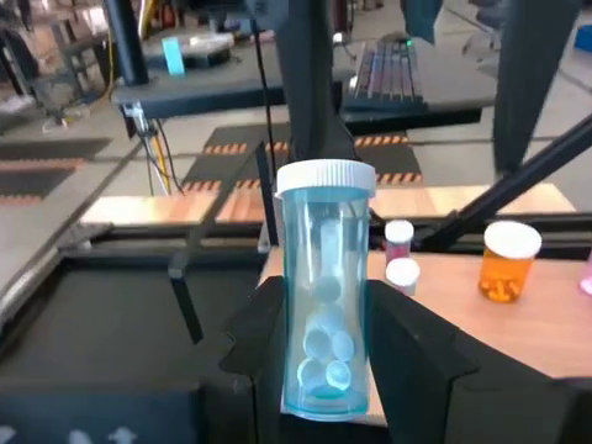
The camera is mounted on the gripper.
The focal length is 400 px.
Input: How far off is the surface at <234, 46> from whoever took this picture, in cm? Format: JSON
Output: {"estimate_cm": 96.2}
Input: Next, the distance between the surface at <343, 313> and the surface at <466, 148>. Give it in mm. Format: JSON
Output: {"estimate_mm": 2788}
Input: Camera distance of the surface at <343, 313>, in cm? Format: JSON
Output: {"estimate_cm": 10.3}
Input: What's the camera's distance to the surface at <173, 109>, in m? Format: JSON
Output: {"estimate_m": 0.759}
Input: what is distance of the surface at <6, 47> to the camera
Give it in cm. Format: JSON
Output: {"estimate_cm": 379.6}
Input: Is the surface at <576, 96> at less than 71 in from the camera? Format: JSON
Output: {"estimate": false}
